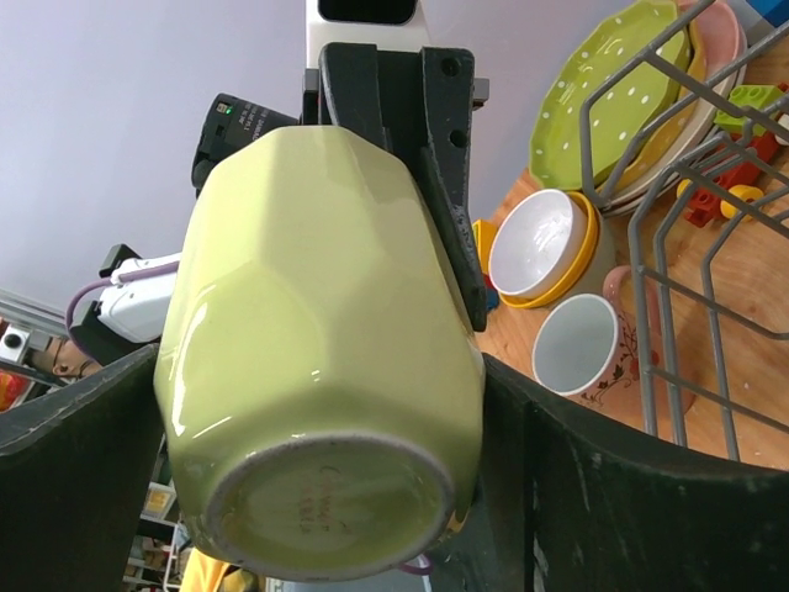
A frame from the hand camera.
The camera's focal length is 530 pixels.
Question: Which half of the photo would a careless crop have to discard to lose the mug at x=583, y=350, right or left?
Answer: Right.

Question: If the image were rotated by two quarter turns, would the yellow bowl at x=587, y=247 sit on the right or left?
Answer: Left.

